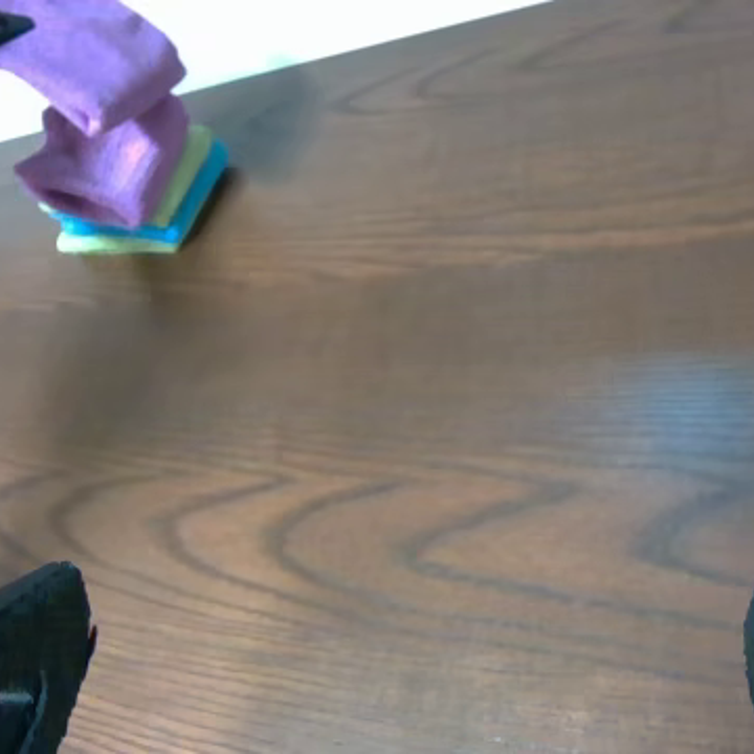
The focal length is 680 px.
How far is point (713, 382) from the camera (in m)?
0.397
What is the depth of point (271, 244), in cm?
62.6
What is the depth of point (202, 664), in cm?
41.7
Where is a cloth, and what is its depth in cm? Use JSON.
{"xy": [97, 176], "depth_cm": 61.0}
